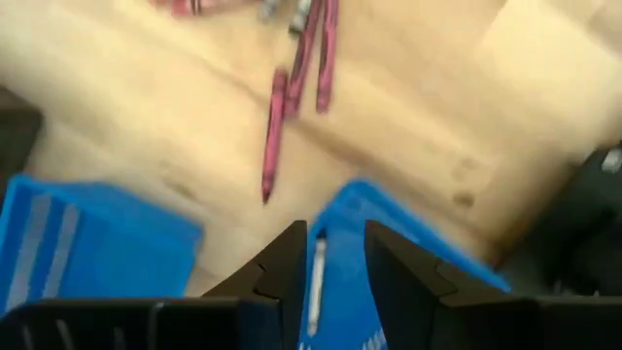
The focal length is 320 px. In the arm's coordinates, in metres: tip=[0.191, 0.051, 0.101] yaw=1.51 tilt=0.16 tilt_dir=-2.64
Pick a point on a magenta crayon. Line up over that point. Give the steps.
Magenta crayon: pixel (307, 37)
Where the gripper would land: (338, 167)
Error right in the image ~ -0.021 m
Error up in the image ~ 0.086 m
Image right, in the arm's axes = (cos(yaw), sin(yaw)) = (cos(1.51), sin(1.51)) = (0.061, 0.998)
Image up, in the arm's axes = (-sin(yaw), cos(yaw)) = (-0.998, 0.061)
Move = error right * image right + error up * image up = -0.021 * (0.061, 0.998) + 0.086 * (-0.998, 0.061) = (-0.087, -0.016) m
Target = tip + move = (0.191, 0.051) + (-0.087, -0.016) = (0.104, 0.035) m
Length of the move = sqrt((-0.087)**2 + (-0.016)**2) = 0.088 m
Lined up before the move (within 0.02 m)? 0.088 >= 0.02, so no
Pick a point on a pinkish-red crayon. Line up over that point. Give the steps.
Pinkish-red crayon: pixel (279, 81)
Where the gripper would land: (338, 167)
Error right in the image ~ -0.040 m
Error up in the image ~ 0.058 m
Image right, in the arm's axes = (cos(yaw), sin(yaw)) = (cos(1.51), sin(1.51)) = (0.061, 0.998)
Image up, in the arm's axes = (-sin(yaw), cos(yaw)) = (-0.998, 0.061)
Move = error right * image right + error up * image up = -0.040 * (0.061, 0.998) + 0.058 * (-0.998, 0.061) = (-0.060, -0.036) m
Target = tip + move = (0.191, 0.051) + (-0.060, -0.036) = (0.131, 0.015) m
Length of the move = sqrt((-0.060)**2 + (-0.036)**2) = 0.070 m
Lined up before the move (within 0.02 m)? 0.070 >= 0.02, so no
